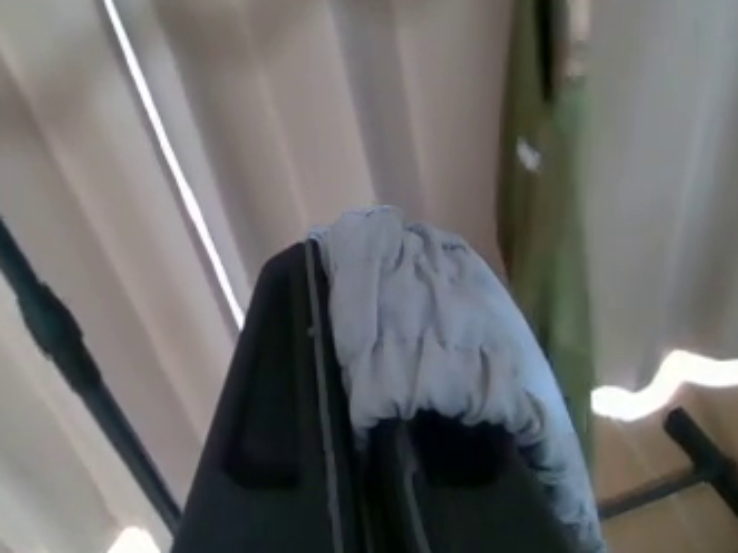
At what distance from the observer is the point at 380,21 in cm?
65.0

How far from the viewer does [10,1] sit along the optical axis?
1.738 feet

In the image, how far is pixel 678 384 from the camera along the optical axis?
3.934 feet

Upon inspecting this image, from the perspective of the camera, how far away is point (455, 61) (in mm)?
709

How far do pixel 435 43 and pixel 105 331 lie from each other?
464mm

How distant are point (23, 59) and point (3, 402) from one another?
1.501 feet

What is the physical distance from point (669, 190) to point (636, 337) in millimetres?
260

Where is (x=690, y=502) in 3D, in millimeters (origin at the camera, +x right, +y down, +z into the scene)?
(493, 353, 1186)

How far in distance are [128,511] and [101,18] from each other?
0.753m

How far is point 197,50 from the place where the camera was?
1.978ft

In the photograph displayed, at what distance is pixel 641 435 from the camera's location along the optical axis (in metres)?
1.238

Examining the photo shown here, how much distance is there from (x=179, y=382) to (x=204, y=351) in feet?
0.251

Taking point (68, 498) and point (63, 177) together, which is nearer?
point (63, 177)

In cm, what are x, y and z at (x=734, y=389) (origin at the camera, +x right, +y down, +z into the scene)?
(58.7, 18.4, 125.3)

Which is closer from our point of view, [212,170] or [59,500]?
[212,170]

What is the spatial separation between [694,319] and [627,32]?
503 millimetres

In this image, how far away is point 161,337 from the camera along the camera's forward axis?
81.4 cm

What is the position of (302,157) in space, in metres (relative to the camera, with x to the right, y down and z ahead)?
(-0.068, -0.118, 0.717)

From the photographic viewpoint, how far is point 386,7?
0.644m

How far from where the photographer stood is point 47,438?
89.4 centimetres

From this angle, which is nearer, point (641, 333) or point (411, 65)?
point (411, 65)
